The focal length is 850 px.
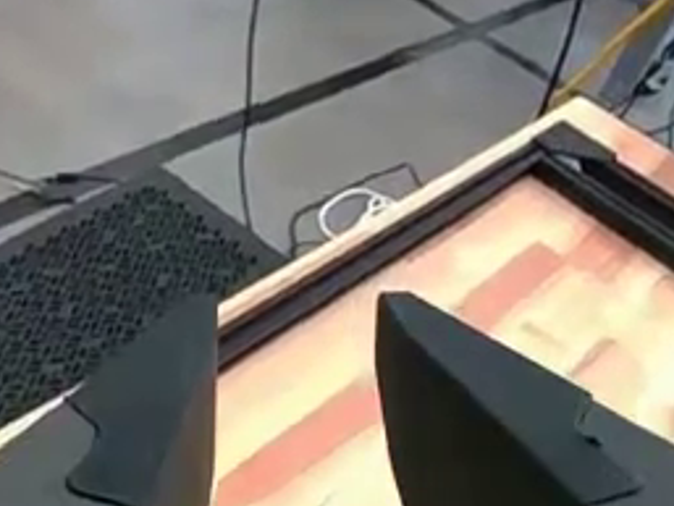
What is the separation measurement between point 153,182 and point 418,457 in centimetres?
106.1

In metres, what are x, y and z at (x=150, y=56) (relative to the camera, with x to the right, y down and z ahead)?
(-0.544, -0.572, 2.396)

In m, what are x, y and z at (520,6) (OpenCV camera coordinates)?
(0.706, -0.967, 3.377)

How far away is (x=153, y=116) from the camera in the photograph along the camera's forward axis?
2.190m

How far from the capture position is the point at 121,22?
2.481 m

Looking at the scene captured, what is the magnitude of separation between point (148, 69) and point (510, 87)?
1213mm

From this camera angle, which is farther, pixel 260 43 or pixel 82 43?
pixel 260 43

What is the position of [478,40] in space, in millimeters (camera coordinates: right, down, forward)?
(491, -754, 3050)

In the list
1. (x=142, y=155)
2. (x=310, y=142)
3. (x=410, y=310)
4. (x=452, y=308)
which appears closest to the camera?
(x=410, y=310)

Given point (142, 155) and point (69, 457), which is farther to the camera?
point (142, 155)

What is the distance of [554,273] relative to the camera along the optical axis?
0.715 meters

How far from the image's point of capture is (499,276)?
2.268 feet

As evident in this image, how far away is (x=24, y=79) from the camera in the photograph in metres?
2.137

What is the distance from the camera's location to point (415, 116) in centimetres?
256.3

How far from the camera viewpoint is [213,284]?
1016mm

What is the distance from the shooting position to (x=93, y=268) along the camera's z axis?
974mm

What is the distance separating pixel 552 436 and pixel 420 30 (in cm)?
305.0

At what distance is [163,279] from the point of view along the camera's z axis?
1.000 meters

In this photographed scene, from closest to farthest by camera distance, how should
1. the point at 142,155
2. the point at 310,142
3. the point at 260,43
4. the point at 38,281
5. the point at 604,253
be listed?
the point at 604,253
the point at 38,281
the point at 142,155
the point at 310,142
the point at 260,43

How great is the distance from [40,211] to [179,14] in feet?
3.450

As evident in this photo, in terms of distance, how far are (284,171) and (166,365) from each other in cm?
211.6
